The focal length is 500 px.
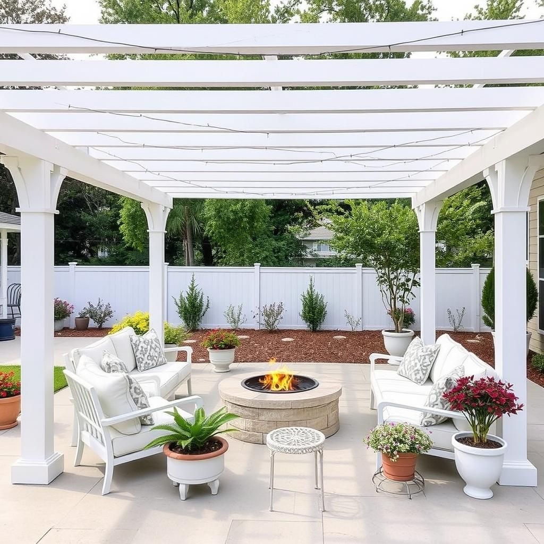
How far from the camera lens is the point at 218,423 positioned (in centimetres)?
400

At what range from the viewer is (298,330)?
40.2ft

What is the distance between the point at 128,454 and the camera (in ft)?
13.5

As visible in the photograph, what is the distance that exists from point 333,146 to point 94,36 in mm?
2633

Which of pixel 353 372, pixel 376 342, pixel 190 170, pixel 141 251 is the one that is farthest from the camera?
pixel 141 251

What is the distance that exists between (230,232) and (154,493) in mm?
12407

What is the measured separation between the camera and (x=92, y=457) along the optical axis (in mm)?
4680

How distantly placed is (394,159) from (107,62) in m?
3.15

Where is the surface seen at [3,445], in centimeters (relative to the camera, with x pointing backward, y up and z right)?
(-498, -172, -265)

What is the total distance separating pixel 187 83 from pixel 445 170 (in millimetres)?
3816

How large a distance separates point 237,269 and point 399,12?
11.1 meters

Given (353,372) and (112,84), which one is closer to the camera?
(112,84)

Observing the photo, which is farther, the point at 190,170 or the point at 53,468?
the point at 190,170

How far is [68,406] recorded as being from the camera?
6367 mm

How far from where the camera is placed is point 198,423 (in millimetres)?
3998

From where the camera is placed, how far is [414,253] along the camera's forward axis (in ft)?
32.0

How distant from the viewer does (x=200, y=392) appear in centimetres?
699

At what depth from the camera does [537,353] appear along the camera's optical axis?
8.95 metres

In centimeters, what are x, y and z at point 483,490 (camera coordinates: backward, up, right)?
(-389, -169, 163)

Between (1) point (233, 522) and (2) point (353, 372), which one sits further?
(2) point (353, 372)

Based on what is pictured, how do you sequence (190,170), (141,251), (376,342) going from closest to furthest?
(190,170) < (376,342) < (141,251)

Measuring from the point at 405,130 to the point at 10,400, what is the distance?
4897 millimetres

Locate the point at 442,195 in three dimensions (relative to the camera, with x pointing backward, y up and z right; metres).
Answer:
(-6.57, 0.99, 2.22)
